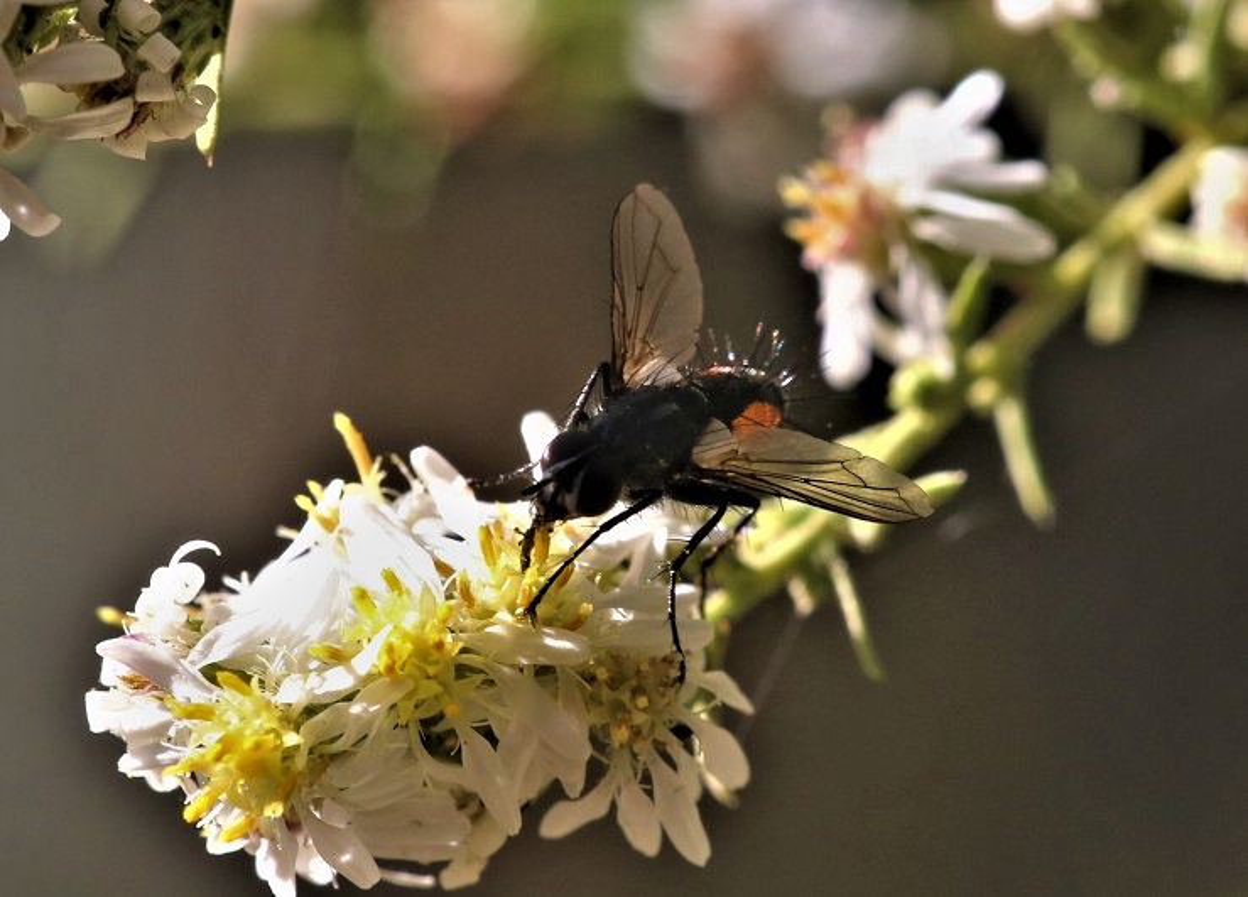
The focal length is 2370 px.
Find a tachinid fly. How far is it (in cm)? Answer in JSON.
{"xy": [686, 418], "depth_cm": 6.0}
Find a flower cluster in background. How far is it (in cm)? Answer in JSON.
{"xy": [906, 217], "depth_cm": 7.6}
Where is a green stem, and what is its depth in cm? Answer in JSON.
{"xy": [953, 406], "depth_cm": 7.0}
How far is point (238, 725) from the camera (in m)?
0.055
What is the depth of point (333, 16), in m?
0.096
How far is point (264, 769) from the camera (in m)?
0.054
